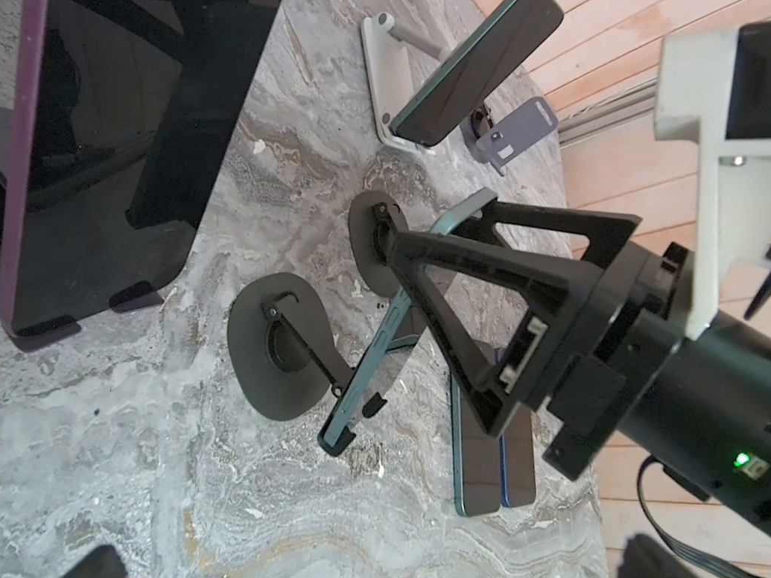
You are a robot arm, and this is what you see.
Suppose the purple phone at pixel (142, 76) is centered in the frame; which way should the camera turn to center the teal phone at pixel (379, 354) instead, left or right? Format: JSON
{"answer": "right"}
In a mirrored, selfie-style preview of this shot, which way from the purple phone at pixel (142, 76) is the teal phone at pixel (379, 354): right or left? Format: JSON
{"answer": "left"}
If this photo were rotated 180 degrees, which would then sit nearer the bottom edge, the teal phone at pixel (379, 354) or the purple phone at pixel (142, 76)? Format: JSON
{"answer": "the purple phone"}
